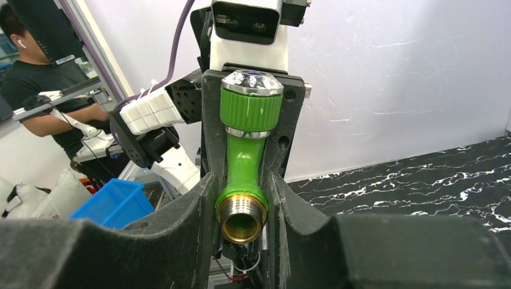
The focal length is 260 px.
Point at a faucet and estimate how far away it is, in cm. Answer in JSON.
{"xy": [244, 156], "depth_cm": 15.6}
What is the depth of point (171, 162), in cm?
50.5
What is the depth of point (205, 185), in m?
0.120
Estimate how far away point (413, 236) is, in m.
0.033
